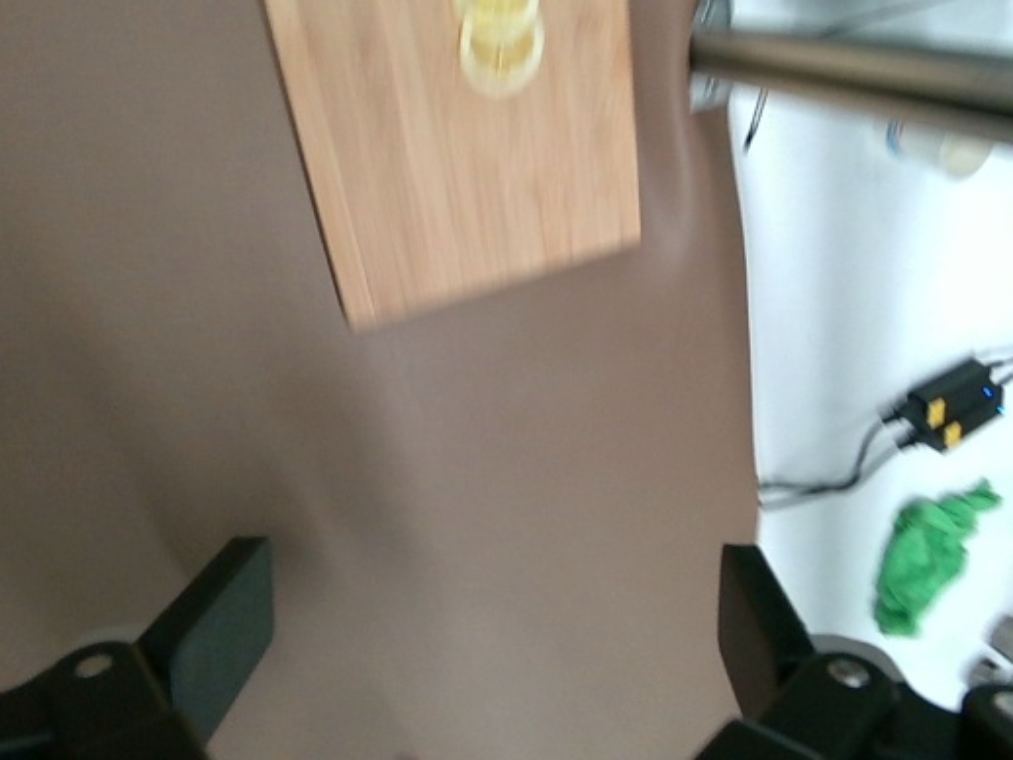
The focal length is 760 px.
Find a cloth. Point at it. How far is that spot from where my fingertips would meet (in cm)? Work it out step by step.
Where the fingertips would meet: pixel (497, 585), depth ~ 16.4 cm
Cloth: pixel (923, 559), depth ~ 96.8 cm
Ahead = object depth - fingertip depth = 96.8 - 16.4 = 80.4 cm
Right of the fingertips ~ 49.7 cm
Down from the fingertips ~ 27.3 cm
Distance = sqrt(ahead**2 + right**2 + down**2) = sqrt(80.4**2 + 49.7**2 + 27.3**2) = 98.4 cm
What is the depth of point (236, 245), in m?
0.48
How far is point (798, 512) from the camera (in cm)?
85.7
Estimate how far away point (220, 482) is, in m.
0.54
